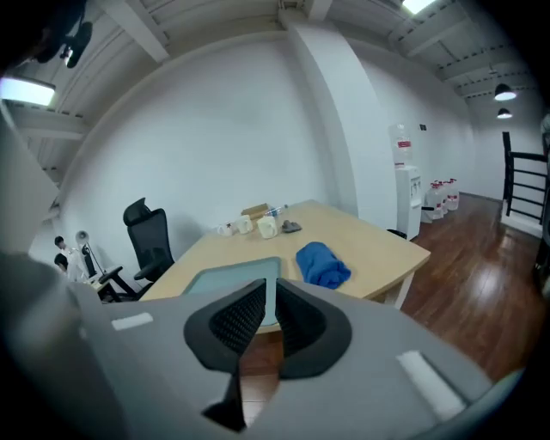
**Estimate the distance that separates point (314, 182) and point (181, 275).
A. 1139mm B. 2483mm C. 239mm D. 522mm**
A

**At what distance from the camera does point (306, 321) appear?
A. 62mm B. 35mm**
A

**How much greater is the camera distance to point (223, 194) than to point (181, 275)?
A. 1138mm B. 595mm**
B

**Check the photo: how much farther is point (314, 182) than point (251, 253)?
A. 565mm B. 129mm C. 1184mm D. 270mm**
A

**From where this photo was taken, how far away is point (180, 174)?
A. 1716mm B. 999mm**
B

**Estimate how far from the lens point (178, 196) is.
A. 642mm B. 1694mm C. 396mm D. 1043mm**
D

